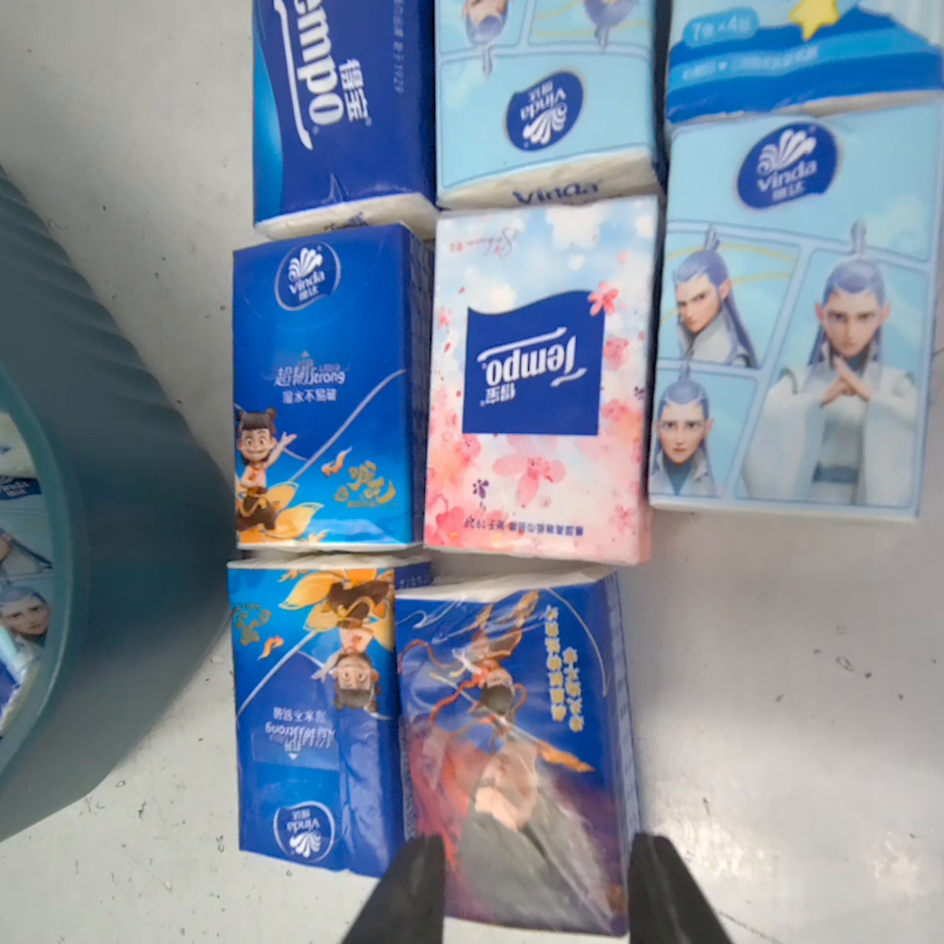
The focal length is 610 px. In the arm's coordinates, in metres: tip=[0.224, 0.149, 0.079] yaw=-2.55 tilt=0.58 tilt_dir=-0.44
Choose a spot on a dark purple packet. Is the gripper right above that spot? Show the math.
Dark purple packet: pixel (519, 731)
Where the gripper would land: (593, 779)
Offset right in the picture ≈ -0.017 m
Offset up in the picture ≈ 0.009 m
Picture right, in the arm's axes = (cos(yaw), sin(yaw)) = (cos(-2.55), sin(-2.55)) = (-0.830, -0.558)
Picture up, in the arm's axes = (-sin(yaw), cos(yaw)) = (0.558, -0.830)
Move = offset right · picture right + offset up · picture up = -0.017 · (-0.830, -0.558) + 0.009 · (0.558, -0.830) = (0.019, 0.002) m
Target = tip + move = (0.224, 0.149) + (0.019, 0.002) = (0.243, 0.151) m
Distance to move = √(0.019² + 0.002²) = 0.019 m
Lined up (within 0.02 m)? 0.019 < 0.02, so yes
